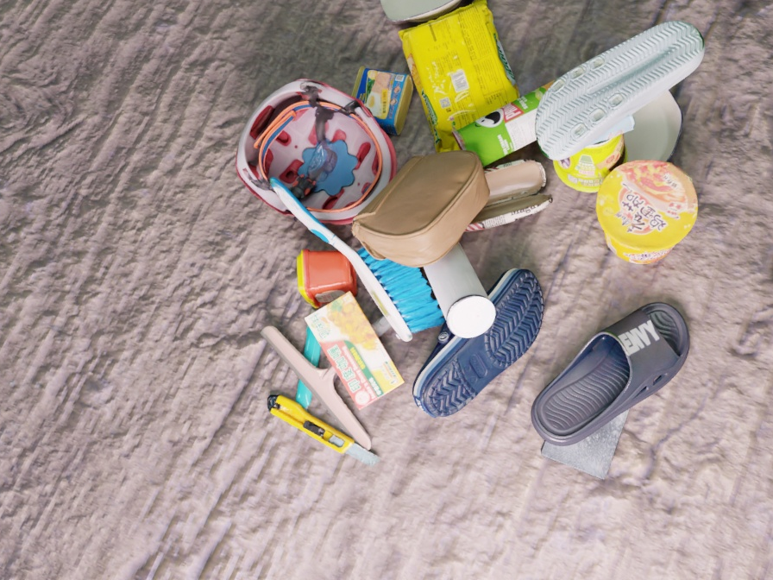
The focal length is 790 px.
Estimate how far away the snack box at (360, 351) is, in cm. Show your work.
Edge pixels: (326, 304), (382, 396)
Actual span across the line of sight: about 15.6 cm
Apparent span = sqrt((382 - 326)^2 + (396 - 304)^2) = 108 px
Depth = focal length * actual span / apparent span = 790 * 15.6 / 108 = 114.1 cm
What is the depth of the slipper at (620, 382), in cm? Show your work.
Edge pixels: (532, 423), (687, 324)
Actual span across the line of sight: about 25.3 cm
Apparent span = sqrt((687 - 532)^2 + (423 - 324)^2) = 184 px
Depth = focal length * actual span / apparent span = 790 * 25.3 / 184 = 108.6 cm
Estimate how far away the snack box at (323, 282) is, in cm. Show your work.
Edge pixels: (297, 279), (357, 279)
Actual span across the line of sight: about 9.1 cm
Apparent span = 357 - 297 = 60 px
Depth = focal length * actual span / apparent span = 790 * 9.1 / 60 = 119.8 cm
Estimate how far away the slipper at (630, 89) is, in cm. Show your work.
Edge pixels: (537, 142), (693, 26)
Actual span across the line of sight: about 25.6 cm
Apparent span = sqrt((693 - 537)^2 + (142 - 26)^2) = 194 px
Depth = focal length * actual span / apparent span = 790 * 25.6 / 194 = 104.2 cm
